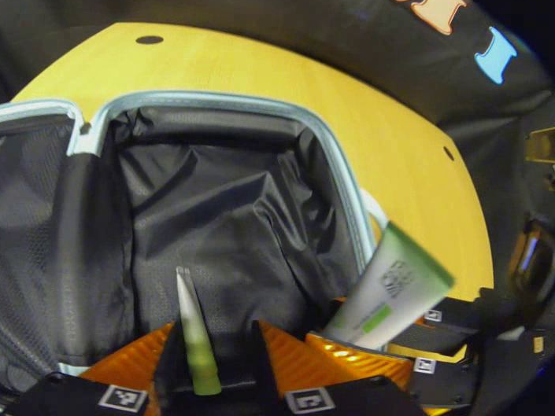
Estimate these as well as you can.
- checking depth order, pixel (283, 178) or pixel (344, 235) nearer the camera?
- Pixel (344, 235)
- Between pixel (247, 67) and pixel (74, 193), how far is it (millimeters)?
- 401 millimetres
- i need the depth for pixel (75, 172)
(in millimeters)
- 128 millimetres
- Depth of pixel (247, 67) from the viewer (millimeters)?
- 395 millimetres
